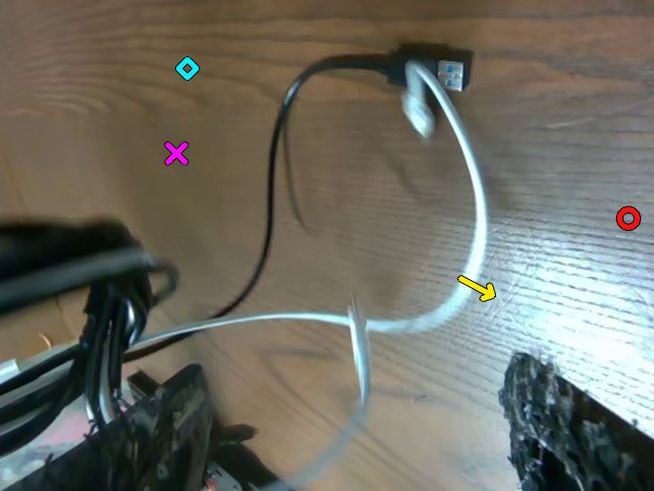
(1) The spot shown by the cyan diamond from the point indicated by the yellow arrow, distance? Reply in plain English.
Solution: approx 27.1 cm
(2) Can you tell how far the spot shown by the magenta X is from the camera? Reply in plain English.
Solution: About 38.9 cm.
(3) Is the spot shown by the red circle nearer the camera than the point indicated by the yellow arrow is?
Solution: yes
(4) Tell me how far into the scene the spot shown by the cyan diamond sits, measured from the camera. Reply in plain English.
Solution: 33.4 cm or so.
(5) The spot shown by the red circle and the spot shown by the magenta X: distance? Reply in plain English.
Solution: That's roughly 34.1 cm.
